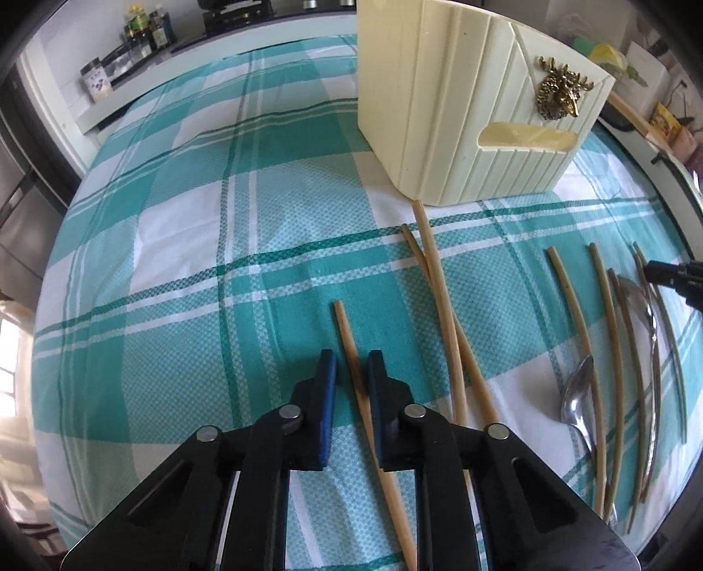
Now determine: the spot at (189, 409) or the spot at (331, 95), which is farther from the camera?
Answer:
spot at (331, 95)
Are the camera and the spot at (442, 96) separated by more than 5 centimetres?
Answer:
yes
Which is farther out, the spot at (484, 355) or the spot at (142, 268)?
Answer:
spot at (142, 268)
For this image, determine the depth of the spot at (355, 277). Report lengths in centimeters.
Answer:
14.1
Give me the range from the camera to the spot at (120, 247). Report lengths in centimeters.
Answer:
15.7
